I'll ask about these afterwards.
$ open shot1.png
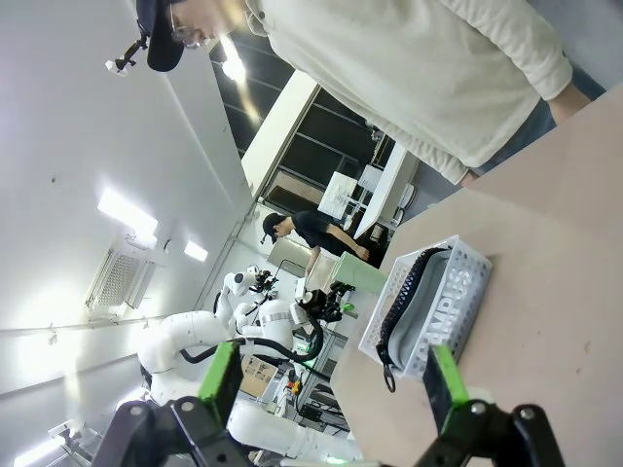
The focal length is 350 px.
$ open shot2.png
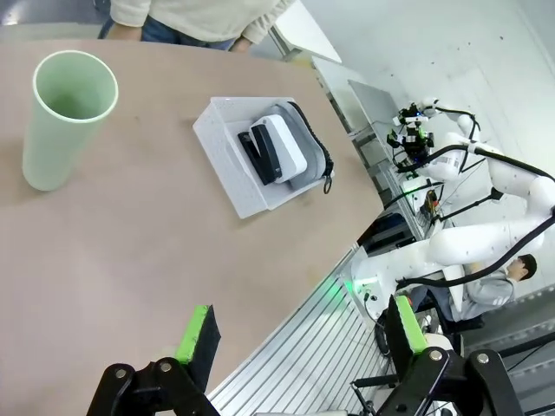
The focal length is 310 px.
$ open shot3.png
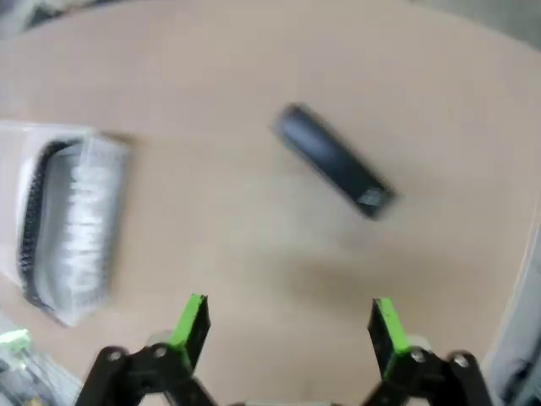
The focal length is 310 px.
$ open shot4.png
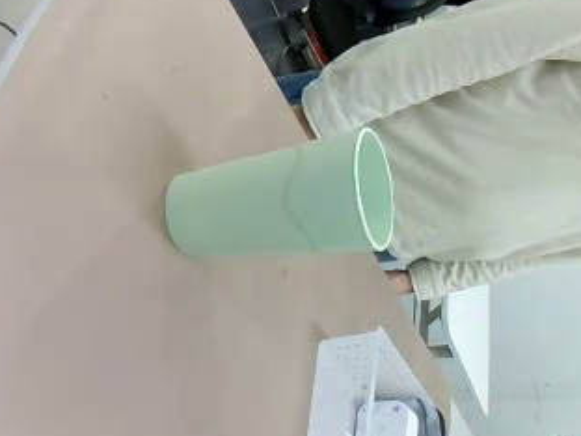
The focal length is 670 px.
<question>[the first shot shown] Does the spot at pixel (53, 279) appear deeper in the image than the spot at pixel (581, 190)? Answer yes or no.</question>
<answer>yes</answer>
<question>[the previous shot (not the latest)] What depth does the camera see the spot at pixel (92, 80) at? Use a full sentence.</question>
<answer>The depth of the spot at pixel (92, 80) is 0.388m.</answer>
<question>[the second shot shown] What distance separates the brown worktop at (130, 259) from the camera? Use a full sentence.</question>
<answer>From the look of it, the brown worktop at (130, 259) is 0.368m from the camera.</answer>
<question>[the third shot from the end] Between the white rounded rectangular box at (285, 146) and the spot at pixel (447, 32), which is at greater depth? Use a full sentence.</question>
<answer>Between the white rounded rectangular box at (285, 146) and the spot at pixel (447, 32), the greater distance from the camera belongs to the spot at pixel (447, 32).</answer>
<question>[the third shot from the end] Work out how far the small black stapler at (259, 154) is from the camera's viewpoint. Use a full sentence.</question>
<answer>From the lens, the small black stapler at (259, 154) is about 0.621m away.</answer>
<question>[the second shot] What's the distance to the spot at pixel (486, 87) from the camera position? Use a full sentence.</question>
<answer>Relative to the camera, the spot at pixel (486, 87) sits at a depth of 2.399m.</answer>
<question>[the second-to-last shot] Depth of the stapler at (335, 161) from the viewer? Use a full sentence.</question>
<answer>From the lens, the stapler at (335, 161) is about 0.233m away.</answer>
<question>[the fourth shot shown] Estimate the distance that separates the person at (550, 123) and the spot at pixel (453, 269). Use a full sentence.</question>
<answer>The real-world distance between the person at (550, 123) and the spot at pixel (453, 269) is approximately 0.325m.</answer>
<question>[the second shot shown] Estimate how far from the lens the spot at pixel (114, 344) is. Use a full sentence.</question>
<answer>The spot at pixel (114, 344) sits 0.311m from the camera.</answer>
